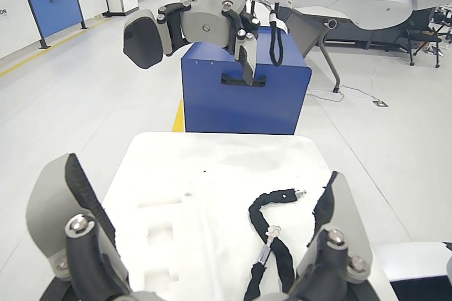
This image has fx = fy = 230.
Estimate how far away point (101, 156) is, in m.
1.60
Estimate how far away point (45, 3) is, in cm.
354.2
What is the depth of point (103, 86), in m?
2.48
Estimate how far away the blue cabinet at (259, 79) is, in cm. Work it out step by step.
Real span ≈ 40.9 cm
Opposite edges: (181, 78), (309, 81)
Apparent span = √((309 − 181)² + (81 − 78)²) = 128 px
Depth = focal length × real span ÷ apparent span = 230 × 40.9 ÷ 128 = 73.5 cm
